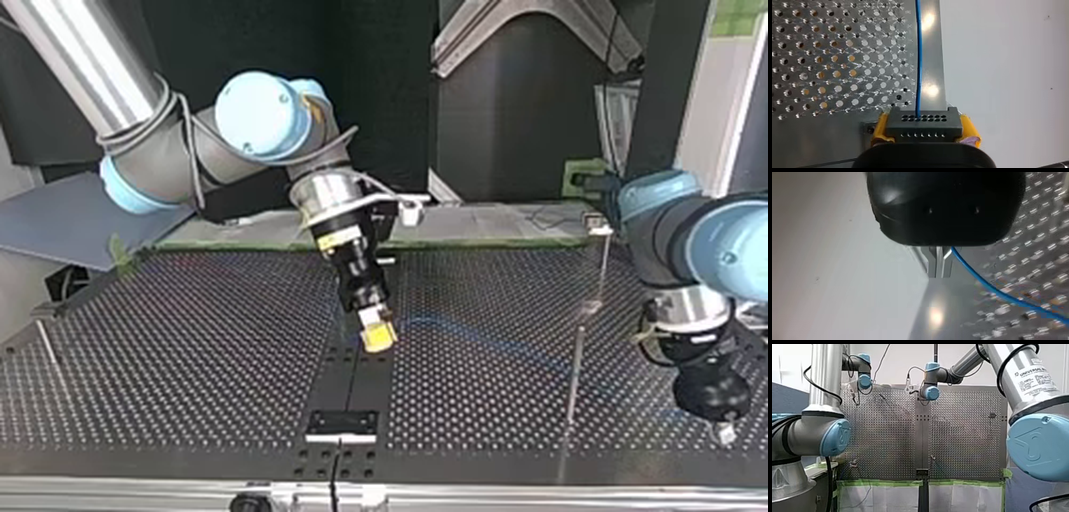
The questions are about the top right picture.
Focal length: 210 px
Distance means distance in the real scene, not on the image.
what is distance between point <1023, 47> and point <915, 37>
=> 19.9 centimetres
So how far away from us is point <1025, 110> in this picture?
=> 39.3 centimetres
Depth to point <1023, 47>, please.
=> 37.3 centimetres
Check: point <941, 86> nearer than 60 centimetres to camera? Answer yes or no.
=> Yes
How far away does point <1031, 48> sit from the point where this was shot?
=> 37.8 centimetres
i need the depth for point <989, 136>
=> 37.8 centimetres
